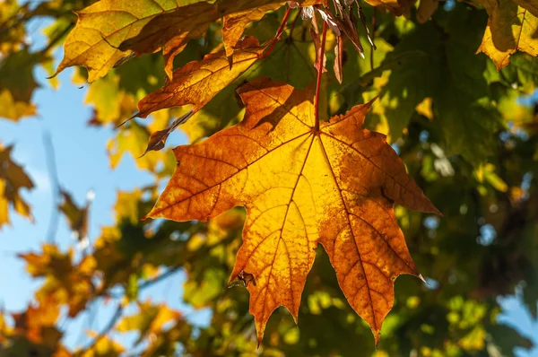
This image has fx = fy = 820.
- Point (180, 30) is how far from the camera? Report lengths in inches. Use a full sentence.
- Point (180, 30) is at a depth of 12.7 inches.
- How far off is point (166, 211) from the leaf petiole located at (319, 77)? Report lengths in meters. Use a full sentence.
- The leaf petiole located at (319, 77) and point (166, 211) sit about 0.091 meters from each other.
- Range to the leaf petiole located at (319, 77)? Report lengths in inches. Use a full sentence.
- The leaf petiole located at (319, 77) lies at roughly 14.5 inches from the camera.
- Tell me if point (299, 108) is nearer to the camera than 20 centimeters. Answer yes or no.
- no
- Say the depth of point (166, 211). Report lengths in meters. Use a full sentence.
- The depth of point (166, 211) is 0.354 meters.
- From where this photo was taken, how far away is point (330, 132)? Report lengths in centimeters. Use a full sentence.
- Relative to the camera, point (330, 132) sits at a depth of 38.3 centimeters.
